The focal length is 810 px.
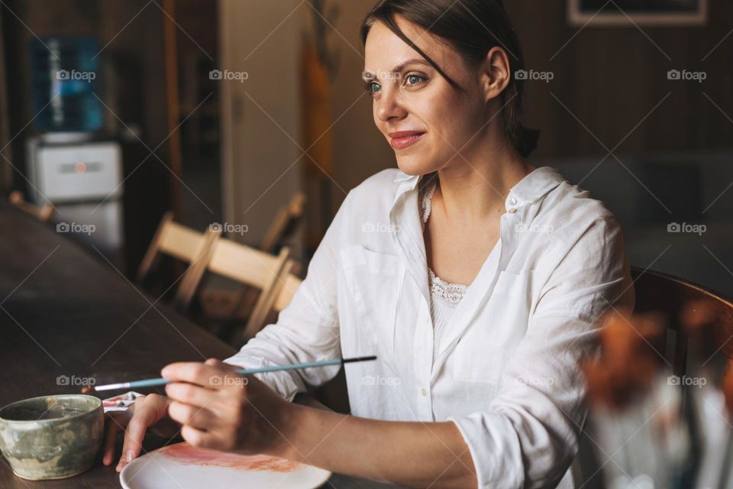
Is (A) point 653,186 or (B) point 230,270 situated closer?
(B) point 230,270

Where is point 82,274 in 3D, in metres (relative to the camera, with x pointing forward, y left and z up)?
(2.08, 0.73, -0.08)

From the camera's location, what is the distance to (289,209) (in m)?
2.89

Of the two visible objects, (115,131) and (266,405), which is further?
(115,131)

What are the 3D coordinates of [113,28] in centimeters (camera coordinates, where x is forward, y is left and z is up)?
(486, 152, 129)

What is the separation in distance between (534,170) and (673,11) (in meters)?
4.16

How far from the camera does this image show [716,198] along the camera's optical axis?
3977 millimetres

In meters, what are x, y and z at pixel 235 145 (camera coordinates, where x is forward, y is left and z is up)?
(5.59, 0.90, 0.68)

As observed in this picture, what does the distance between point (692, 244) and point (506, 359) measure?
2599mm

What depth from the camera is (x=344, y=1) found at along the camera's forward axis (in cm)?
556

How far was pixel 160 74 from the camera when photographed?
5.05m

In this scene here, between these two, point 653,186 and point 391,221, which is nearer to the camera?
point 391,221

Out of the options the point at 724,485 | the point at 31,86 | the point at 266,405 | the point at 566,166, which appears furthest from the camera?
the point at 31,86

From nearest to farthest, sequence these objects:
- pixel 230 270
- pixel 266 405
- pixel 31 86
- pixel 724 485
pixel 266 405, pixel 724 485, pixel 230 270, pixel 31 86

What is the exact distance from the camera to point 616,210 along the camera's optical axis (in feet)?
12.8

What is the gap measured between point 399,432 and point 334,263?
595 millimetres

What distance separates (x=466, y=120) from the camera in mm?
1302

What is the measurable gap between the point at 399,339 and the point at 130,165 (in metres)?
3.88

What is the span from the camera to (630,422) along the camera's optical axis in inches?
36.3

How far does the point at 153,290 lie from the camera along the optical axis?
2979 mm

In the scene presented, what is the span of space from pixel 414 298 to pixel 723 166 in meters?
3.23

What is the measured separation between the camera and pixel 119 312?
1.72 metres

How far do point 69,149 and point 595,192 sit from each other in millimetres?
2947
